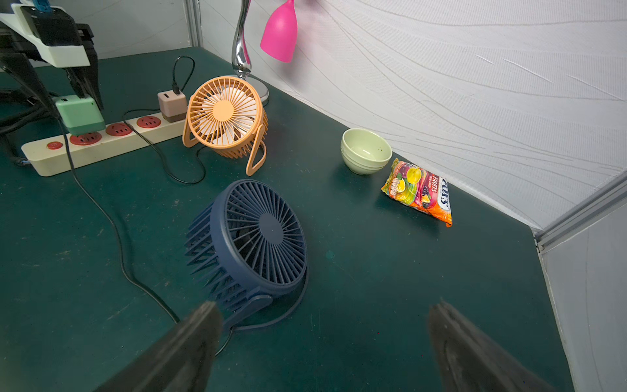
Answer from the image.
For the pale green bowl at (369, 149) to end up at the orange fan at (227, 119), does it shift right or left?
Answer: left
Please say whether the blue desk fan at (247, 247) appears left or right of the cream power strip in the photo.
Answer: right
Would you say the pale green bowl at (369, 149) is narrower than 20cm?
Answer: Yep
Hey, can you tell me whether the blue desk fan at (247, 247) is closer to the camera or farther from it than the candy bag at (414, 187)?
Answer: closer
